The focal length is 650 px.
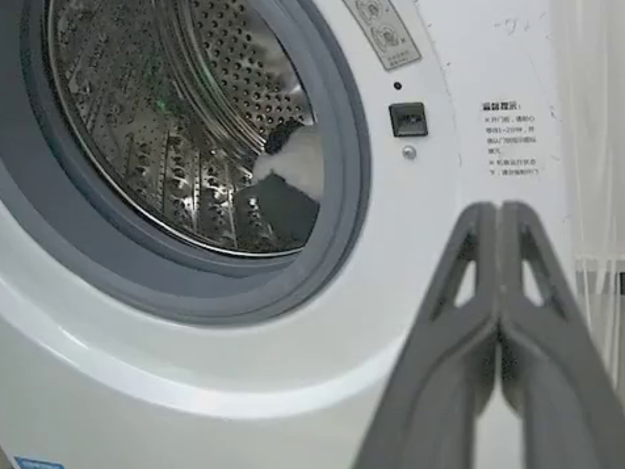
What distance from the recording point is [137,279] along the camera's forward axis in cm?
60.5

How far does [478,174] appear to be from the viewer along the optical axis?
37.8 centimetres

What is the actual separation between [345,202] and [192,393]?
26.3 cm

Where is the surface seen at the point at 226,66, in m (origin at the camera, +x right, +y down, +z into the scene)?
(-0.089, -0.180, 0.725)

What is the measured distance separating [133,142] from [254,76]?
0.450 ft

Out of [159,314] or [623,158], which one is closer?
[159,314]

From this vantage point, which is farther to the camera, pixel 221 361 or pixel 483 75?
pixel 221 361

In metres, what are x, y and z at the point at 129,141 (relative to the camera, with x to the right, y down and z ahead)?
(-0.178, -0.096, 0.712)

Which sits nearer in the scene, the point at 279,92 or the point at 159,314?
the point at 159,314

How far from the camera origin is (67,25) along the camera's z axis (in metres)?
0.625

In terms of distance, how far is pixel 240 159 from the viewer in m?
0.780

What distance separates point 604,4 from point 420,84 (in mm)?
495

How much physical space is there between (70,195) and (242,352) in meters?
0.209

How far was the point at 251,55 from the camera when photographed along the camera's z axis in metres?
0.705

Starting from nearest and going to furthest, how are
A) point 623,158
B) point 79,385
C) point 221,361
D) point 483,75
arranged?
point 483,75 < point 221,361 < point 79,385 < point 623,158

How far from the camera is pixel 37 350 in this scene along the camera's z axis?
66.4 cm

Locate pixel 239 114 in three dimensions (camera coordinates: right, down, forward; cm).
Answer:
(-7.9, -13.6, 76.5)

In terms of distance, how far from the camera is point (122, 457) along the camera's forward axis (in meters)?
0.701

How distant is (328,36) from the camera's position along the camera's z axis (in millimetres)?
405

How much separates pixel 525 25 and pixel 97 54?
0.467m

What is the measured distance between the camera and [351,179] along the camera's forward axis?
1.454 feet

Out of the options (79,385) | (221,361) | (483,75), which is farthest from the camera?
(79,385)

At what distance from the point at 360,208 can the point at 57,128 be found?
0.326 metres
